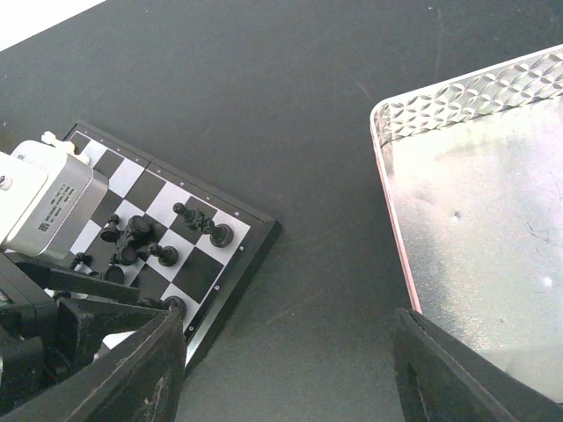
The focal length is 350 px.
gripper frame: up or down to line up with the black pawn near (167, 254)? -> Move the gripper down.
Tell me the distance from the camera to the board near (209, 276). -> I'd estimate 9.5 in.
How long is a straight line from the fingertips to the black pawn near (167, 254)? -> It measures 6.9 in.
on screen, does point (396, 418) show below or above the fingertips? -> Point (396, 418) appears below the fingertips in the image.
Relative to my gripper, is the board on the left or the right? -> It's left for the board.
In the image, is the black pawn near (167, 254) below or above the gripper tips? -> The black pawn near (167, 254) appears above the gripper tips in the image.
